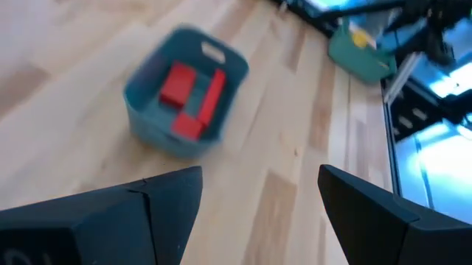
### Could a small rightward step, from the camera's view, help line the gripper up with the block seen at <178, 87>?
No

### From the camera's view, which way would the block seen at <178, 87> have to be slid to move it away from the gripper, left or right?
Left

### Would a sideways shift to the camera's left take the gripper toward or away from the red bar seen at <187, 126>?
Toward

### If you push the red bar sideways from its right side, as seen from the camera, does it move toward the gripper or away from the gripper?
Away from the gripper

